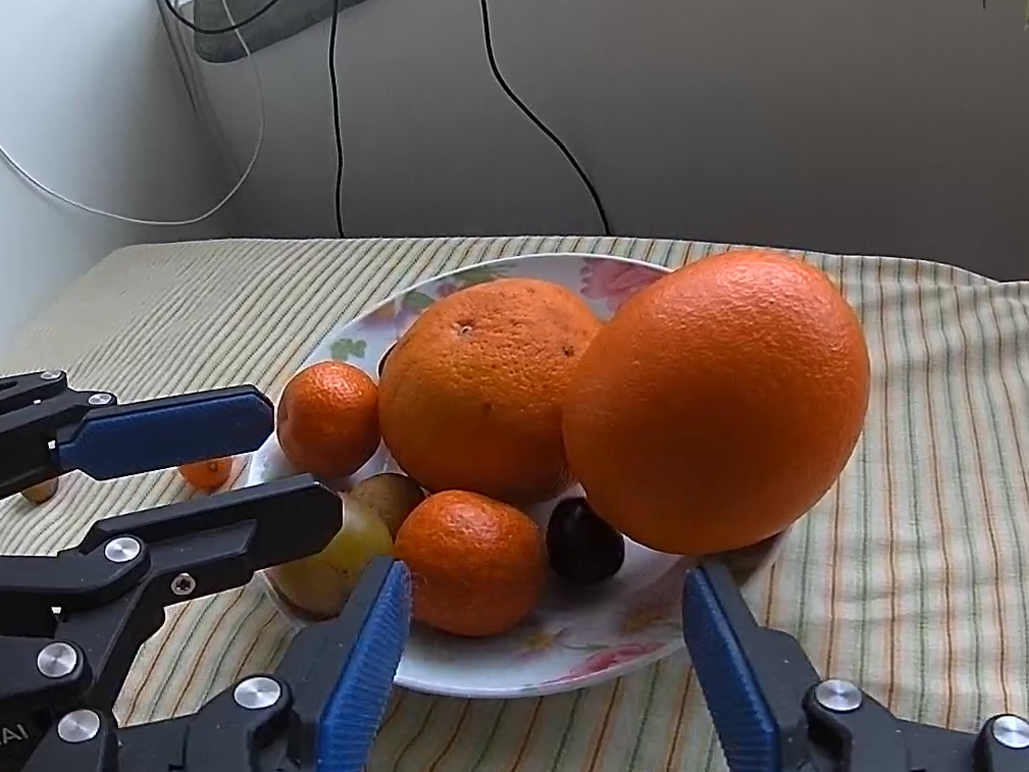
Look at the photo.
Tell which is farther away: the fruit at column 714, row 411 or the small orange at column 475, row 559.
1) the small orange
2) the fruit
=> 1
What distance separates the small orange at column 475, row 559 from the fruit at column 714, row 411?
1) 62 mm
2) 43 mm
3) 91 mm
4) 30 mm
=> 1
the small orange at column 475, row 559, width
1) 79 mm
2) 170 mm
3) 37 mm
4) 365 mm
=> 3
